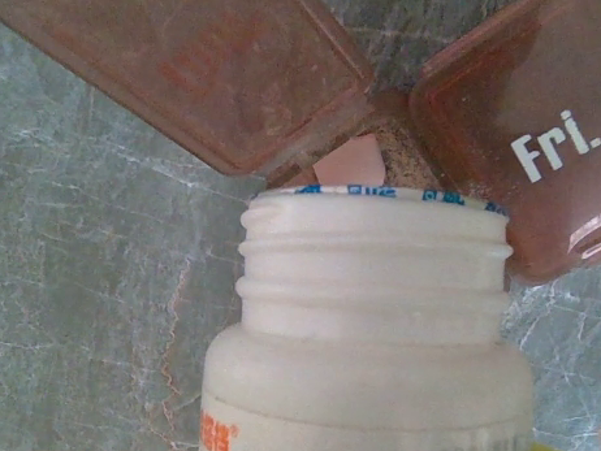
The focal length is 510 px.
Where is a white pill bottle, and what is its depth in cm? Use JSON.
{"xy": [366, 412], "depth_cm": 5.4}
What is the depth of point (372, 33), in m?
0.088
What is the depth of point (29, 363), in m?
0.137
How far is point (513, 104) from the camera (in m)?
0.071
